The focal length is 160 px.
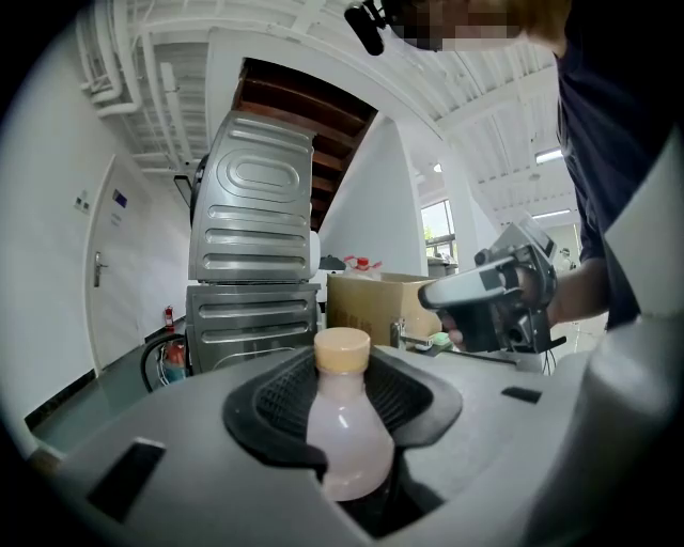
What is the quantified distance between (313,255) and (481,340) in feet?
2.21

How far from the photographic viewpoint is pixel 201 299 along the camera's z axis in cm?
45.0

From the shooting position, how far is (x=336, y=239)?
6.681 ft

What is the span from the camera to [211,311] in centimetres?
46.6

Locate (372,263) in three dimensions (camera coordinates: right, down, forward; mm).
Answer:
(295, -68, 1509)

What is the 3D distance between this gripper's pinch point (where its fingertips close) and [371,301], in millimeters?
611

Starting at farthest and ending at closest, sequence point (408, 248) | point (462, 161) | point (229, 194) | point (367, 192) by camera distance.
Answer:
point (462, 161) > point (367, 192) > point (408, 248) > point (229, 194)

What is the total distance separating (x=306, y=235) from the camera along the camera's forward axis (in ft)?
2.25

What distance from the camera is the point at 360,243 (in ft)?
5.40

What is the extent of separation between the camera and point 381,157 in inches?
53.32

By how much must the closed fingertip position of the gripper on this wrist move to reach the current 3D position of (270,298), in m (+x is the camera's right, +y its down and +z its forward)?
(-0.281, 0.056, 0.478)

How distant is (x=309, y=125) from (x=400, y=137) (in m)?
0.84

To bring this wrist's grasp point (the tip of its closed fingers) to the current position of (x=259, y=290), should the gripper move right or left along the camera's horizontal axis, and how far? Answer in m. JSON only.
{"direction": "left", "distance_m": 0.319}

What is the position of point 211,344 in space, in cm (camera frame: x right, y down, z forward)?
(-46.8, 26.7, 45.2)

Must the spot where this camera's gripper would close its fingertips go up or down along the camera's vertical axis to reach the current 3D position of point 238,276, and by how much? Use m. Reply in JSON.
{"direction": "up", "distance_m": 0.032}

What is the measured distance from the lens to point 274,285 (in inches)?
23.54

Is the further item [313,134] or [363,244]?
[363,244]

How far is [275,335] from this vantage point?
1.921 feet

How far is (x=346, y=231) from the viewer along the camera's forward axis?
72.85 inches

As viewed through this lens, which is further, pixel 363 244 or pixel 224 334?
pixel 363 244

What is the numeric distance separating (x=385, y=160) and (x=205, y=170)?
4.694 ft

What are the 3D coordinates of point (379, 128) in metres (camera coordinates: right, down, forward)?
(0.400, -1.478, 1.324)

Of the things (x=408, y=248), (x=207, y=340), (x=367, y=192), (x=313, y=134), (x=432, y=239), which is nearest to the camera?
(x=207, y=340)

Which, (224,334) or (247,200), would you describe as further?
(247,200)

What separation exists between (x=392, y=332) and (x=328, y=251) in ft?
5.81

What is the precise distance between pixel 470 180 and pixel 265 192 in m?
2.85

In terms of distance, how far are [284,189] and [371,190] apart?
110.4cm
